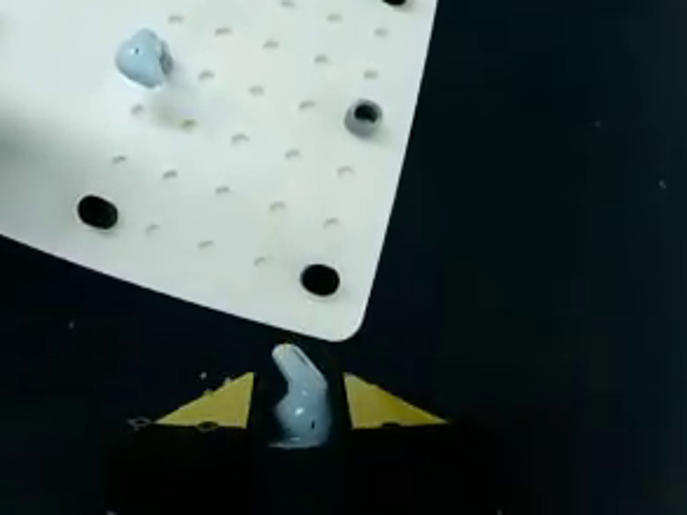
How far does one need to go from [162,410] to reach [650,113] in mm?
273

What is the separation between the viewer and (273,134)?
0.174m

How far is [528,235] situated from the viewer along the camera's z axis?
202 millimetres

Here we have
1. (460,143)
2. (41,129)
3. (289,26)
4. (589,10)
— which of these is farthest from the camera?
(589,10)

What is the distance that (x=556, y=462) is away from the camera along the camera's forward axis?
0.205 meters

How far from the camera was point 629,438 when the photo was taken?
214 mm

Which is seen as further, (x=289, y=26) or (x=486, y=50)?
(x=486, y=50)

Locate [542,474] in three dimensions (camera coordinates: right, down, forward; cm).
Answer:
(9.3, 10.3, 20.3)

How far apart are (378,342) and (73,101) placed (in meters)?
0.148

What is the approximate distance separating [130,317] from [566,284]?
18.1cm

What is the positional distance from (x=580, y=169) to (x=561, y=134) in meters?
0.019

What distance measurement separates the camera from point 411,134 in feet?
0.632

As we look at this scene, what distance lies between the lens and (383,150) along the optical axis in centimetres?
18.2

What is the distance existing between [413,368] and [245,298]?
0.071 metres

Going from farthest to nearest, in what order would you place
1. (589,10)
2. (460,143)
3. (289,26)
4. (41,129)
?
1. (589,10)
2. (460,143)
3. (289,26)
4. (41,129)

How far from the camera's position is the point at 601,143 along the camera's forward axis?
0.214 meters

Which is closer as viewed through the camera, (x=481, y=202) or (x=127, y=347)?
(x=127, y=347)

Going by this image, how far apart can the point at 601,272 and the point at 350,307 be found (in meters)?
0.123

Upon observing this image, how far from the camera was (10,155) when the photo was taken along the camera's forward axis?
0.153 metres

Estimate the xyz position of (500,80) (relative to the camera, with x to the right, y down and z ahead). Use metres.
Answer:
(0.072, -0.077, 0.203)

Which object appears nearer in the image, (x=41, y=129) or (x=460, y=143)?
(x=41, y=129)

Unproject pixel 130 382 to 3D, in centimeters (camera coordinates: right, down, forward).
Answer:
(-7.8, 4.9, 16.9)

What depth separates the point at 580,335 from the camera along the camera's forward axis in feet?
0.680
